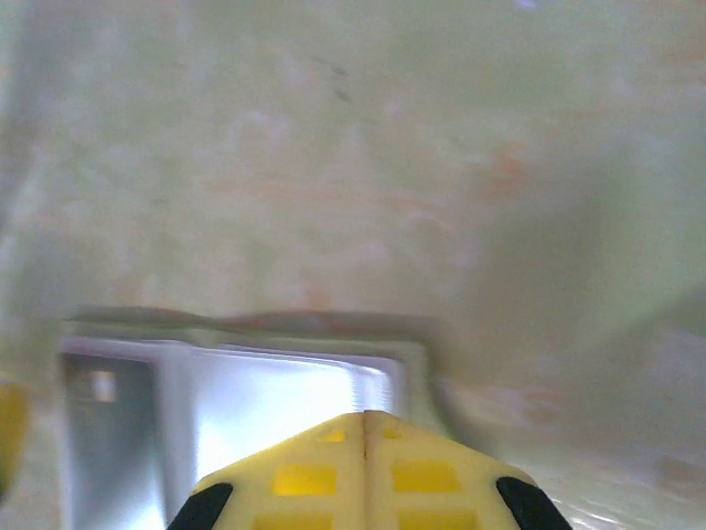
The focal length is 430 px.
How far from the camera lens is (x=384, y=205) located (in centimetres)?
11.9

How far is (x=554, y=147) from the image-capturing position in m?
0.100

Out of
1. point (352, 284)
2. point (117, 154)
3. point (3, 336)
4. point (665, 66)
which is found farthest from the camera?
point (3, 336)

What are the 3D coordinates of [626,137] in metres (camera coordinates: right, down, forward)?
(0.060, -0.028, 0.094)

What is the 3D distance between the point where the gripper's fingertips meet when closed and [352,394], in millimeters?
31

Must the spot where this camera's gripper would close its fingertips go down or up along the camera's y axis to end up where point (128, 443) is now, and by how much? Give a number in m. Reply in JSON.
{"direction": "down", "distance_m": 0.022}

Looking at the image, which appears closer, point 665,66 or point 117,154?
point 665,66

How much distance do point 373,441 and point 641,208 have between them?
76 mm

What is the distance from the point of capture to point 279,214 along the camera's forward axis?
13.4cm

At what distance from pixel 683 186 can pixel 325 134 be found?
3.48 inches

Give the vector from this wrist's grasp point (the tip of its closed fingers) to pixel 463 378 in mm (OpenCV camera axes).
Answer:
(26, -7, 19)

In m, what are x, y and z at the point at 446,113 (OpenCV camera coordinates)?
(0.023, -0.039, 0.110)

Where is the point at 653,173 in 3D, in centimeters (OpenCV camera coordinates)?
(6.4, -2.0, 9.2)

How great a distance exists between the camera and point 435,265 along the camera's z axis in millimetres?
114

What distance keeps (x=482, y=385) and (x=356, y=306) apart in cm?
4.0

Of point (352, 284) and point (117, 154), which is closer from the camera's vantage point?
point (352, 284)

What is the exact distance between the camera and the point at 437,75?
0.363ft

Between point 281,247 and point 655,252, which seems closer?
point 655,252

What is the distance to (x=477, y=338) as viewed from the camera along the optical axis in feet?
0.361

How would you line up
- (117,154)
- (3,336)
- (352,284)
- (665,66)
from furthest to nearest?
1. (3,336)
2. (117,154)
3. (352,284)
4. (665,66)

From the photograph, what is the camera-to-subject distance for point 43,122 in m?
0.182

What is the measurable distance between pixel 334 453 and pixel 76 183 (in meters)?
0.165

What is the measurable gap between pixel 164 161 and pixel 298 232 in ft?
0.203

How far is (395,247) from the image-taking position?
0.118m

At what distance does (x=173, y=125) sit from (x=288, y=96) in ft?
0.158

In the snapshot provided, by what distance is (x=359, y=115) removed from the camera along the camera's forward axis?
0.395 ft

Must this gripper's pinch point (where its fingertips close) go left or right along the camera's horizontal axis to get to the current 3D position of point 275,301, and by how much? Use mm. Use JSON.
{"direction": "left", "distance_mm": 27}
